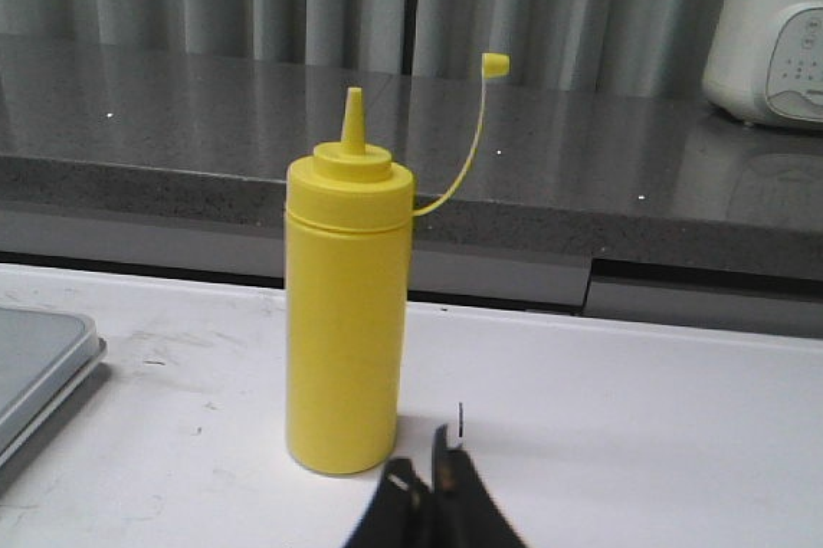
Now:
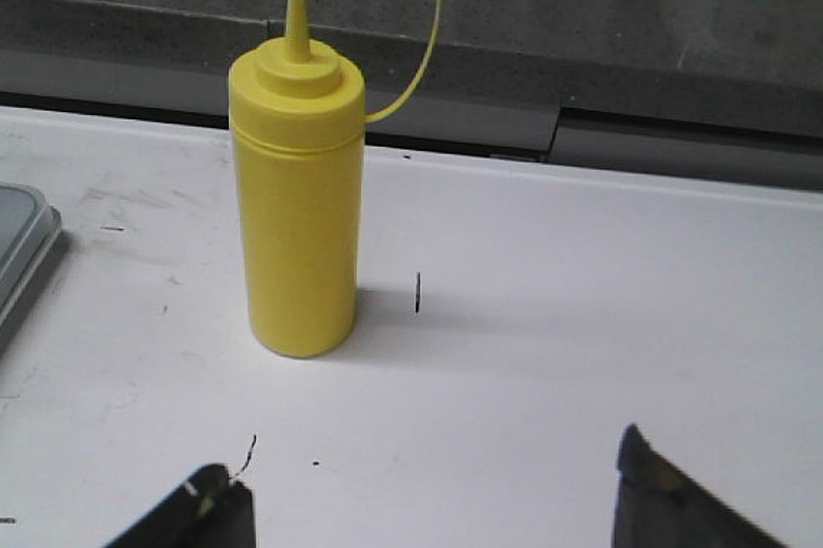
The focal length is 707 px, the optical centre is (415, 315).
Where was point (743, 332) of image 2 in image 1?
[815, 464]
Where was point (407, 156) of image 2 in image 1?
[444, 309]
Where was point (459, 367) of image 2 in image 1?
[509, 490]
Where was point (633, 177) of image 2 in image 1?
[671, 329]
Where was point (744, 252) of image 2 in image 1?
[799, 393]
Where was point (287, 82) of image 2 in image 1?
[342, 167]
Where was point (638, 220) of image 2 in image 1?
[682, 364]
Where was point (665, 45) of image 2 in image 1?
[686, 205]
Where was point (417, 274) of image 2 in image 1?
[459, 403]
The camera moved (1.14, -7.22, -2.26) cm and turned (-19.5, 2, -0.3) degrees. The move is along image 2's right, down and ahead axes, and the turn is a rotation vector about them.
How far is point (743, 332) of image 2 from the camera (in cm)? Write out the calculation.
Same point in image 1: (815, 464)
Lens distortion: small
With the camera's turn undone = (815, 464) rotated by (19.5, -2, 0.3) degrees = (778, 222)
Shift in y = 222 - 332 = -110 px
Pixels from centre = 222 - 315 = -93 px
Depth = (focal length × move down - pixels from centre × move ahead) / shift = (707 × (-7.22) - (-93) × (-2.26)) / (-110) = (-5104.54 - 210.18) / (-110) = -5314.72 / (-110) = 48.3 cm
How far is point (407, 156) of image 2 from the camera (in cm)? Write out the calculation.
Same point in image 1: (444, 309)
Lens distortion: small
With the camera's turn undone = (444, 309) rotated by (19.5, -2, 0.3) degrees = (421, 58)
Shift in y = 58 - 156 = -98 px
Pixels from centre = 58 - 315 = -257 px
Depth = (focal length × move down - pixels from centre × move ahead) / shift = (707 × (-7.22) - (-257) × (-2.26)) / (-98) = (-5104.54 - 580.82) / (-98) = -5685.36 / (-98) = 58.0 cm
